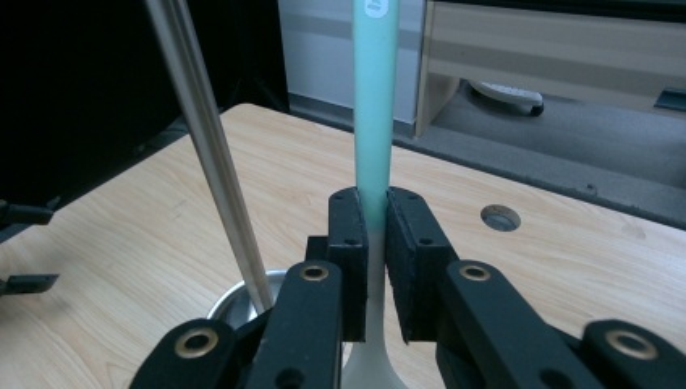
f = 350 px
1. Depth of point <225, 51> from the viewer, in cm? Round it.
175 cm
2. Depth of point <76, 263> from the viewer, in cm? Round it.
44 cm
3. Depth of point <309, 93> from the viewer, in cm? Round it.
190 cm
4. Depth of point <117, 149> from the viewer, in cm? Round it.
155 cm
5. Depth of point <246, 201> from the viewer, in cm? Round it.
51 cm
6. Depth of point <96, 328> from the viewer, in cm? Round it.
37 cm
